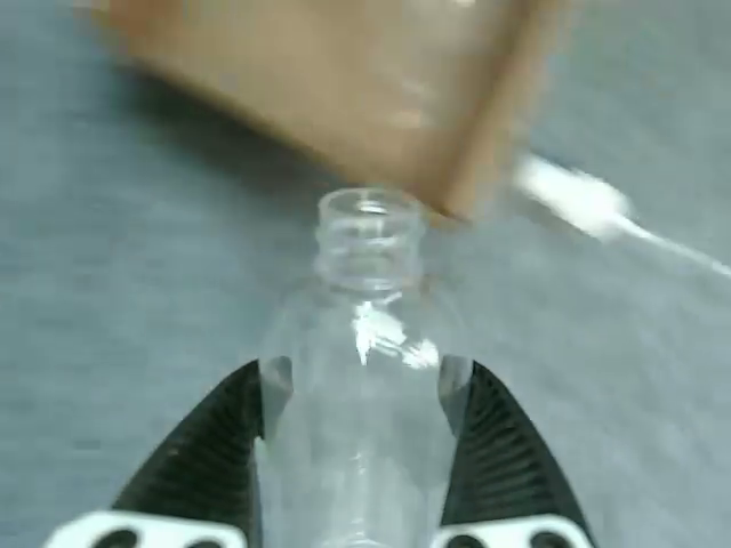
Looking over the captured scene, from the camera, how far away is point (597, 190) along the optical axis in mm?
238

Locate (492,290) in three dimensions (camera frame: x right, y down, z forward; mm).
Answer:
(52, 7, 232)

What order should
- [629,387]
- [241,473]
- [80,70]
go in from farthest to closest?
[629,387], [80,70], [241,473]

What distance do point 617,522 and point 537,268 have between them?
12.1 centimetres

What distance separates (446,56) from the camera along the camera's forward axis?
0.749 ft

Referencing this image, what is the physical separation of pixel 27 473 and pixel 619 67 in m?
0.31

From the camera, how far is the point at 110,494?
0.21 meters

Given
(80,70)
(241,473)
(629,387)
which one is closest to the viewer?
(241,473)

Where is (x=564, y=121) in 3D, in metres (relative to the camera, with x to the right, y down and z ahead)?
(0.085, -0.070, 0.236)

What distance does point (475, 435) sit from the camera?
10.1 centimetres

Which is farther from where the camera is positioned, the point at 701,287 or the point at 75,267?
the point at 701,287

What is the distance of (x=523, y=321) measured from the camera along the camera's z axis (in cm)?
23.3

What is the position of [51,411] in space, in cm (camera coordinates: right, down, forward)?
(-13.4, 5.6, 21.2)

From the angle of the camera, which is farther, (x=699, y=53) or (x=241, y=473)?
(x=699, y=53)

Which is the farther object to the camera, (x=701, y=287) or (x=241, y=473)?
(x=701, y=287)

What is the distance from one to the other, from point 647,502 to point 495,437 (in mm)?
186

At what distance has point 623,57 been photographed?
0.24 meters

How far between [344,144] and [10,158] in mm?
137

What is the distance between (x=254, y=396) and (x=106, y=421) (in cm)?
13.7

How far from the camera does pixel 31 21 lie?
0.21 metres

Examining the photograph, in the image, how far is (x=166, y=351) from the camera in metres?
0.22

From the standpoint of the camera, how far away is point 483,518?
83 mm

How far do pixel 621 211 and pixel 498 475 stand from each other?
0.19 metres
